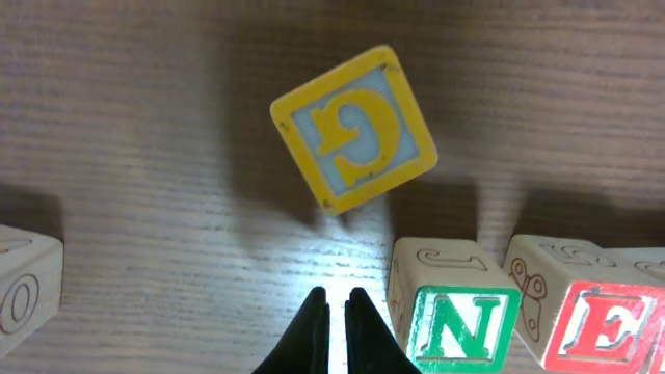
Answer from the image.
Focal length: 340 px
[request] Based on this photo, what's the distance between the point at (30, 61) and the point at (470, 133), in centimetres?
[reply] It's about 13.4 cm.
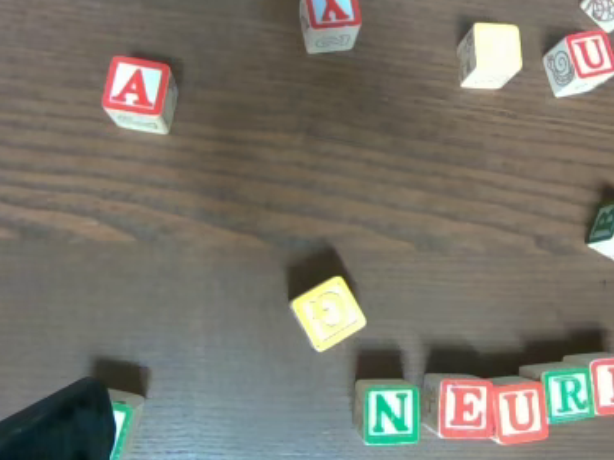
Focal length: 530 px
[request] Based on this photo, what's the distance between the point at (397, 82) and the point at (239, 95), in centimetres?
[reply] It's about 9.8 cm.
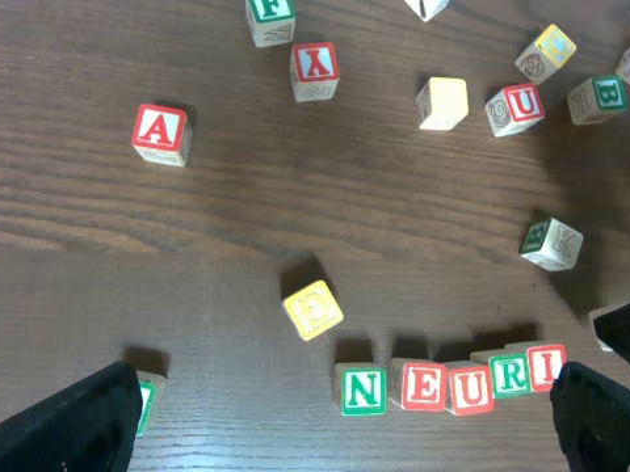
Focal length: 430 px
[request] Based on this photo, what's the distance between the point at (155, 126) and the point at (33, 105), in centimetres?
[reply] It's about 9.6 cm.
